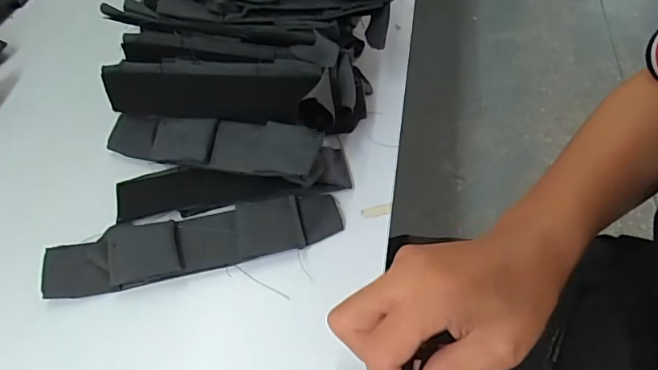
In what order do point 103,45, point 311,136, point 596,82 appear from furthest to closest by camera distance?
point 596,82 → point 103,45 → point 311,136

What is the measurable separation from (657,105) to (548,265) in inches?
5.96

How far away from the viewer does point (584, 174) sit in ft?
0.89

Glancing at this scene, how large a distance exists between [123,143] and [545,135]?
1.34 meters

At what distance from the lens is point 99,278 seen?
1.193ft

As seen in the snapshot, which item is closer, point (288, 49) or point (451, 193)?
point (288, 49)

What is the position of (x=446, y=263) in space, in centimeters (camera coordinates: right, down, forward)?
(5.3, 3.6, 21.5)

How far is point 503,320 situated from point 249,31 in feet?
0.98

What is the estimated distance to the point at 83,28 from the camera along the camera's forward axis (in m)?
0.53

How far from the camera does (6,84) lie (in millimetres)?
495

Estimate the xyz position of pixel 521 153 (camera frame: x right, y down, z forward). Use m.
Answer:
(0.580, -0.094, 1.428)

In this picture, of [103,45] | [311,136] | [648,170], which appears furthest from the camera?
[103,45]

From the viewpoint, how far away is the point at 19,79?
500mm

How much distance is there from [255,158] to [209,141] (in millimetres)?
49

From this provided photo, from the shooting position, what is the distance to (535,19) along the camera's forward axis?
5.697 feet

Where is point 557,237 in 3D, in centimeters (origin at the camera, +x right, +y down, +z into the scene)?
(11.7, 2.7, 24.4)

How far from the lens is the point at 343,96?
39.4 cm

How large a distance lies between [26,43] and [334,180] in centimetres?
39.7

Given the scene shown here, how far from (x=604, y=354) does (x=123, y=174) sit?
40.3cm

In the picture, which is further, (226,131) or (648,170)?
(226,131)

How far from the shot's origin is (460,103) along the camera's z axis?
180.5 cm

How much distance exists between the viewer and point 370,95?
488mm

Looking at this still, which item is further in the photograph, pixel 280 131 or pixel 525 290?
pixel 280 131
